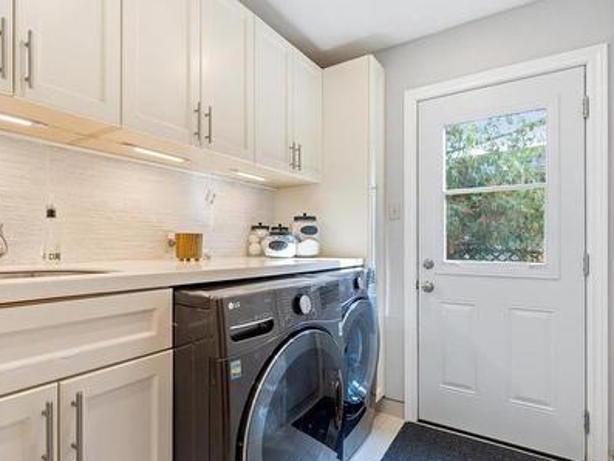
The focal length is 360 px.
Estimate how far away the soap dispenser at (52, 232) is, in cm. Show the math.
Opposite edges: (51, 203), (51, 262)
True size ≈ 22.4 cm
Size in pixels = 262 − 203 = 59 px
Depth = focal length × true size / size in pixels = 360 × 22.4 / 59 = 136.7 cm
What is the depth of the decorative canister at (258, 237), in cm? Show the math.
Opposite edges: (260, 222), (251, 256)
True size ≈ 22.0 cm
Size in pixels = √((260 − 251)² + (256 − 222)²) = 35 px
Depth = focal length × true size / size in pixels = 360 × 22.0 / 35 = 226.3 cm
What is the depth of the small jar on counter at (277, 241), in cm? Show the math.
Opposite edges: (261, 242), (297, 242)
True size ≈ 20.4 cm
Size in pixels = 297 − 261 = 36 px
Depth = focal length × true size / size in pixels = 360 × 20.4 / 36 = 204.0 cm
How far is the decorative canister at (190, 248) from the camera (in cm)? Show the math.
Opposite edges: (188, 232), (188, 261)
True size ≈ 13.9 cm
Size in pixels = 261 − 232 = 29 px
Depth = focal length × true size / size in pixels = 360 × 13.9 / 29 = 172.6 cm
